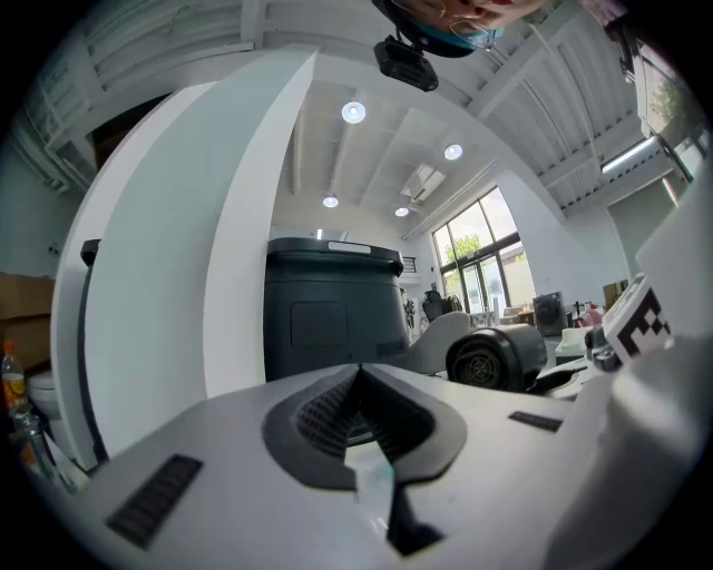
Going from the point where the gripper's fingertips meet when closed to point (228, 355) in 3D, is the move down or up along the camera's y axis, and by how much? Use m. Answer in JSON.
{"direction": "down", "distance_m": 0.030}

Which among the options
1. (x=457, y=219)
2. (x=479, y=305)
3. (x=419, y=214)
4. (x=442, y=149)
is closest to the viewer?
(x=442, y=149)

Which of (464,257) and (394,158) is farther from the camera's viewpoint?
(464,257)

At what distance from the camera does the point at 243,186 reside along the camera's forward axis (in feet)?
0.60

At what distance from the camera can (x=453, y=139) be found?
3364mm

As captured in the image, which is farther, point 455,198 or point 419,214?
point 419,214

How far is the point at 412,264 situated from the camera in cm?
680.8

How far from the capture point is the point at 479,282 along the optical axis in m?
4.70

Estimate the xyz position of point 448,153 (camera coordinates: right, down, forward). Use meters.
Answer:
(2.525, -3.604, 3.608)

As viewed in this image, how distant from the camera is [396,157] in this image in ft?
13.90

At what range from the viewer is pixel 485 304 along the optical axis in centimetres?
450.4

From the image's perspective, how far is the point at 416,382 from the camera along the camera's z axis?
0.08m

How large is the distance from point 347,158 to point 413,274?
16.043ft

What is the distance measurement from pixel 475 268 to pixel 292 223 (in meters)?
6.48

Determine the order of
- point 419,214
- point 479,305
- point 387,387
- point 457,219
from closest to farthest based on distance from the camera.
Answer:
point 387,387 → point 479,305 → point 457,219 → point 419,214

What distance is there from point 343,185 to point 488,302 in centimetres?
614.4

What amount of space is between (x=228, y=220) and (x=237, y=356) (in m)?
0.17

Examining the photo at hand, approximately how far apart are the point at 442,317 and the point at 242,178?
796 millimetres

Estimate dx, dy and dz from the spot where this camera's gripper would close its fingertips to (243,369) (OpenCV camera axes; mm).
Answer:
(-166, 67, 84)

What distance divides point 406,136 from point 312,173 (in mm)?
3120

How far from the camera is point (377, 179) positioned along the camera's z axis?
16.686 feet

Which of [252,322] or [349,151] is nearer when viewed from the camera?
[252,322]

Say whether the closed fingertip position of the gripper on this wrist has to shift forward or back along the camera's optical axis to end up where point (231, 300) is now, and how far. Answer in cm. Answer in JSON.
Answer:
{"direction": "forward", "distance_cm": 6.5}

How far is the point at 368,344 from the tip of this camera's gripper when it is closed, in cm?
38.0

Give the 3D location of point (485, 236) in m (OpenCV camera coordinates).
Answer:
(4.005, -1.463, 4.406)

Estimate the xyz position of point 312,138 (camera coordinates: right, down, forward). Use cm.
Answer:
(-123.8, -405.7, 375.9)

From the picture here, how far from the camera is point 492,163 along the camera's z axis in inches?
128.28
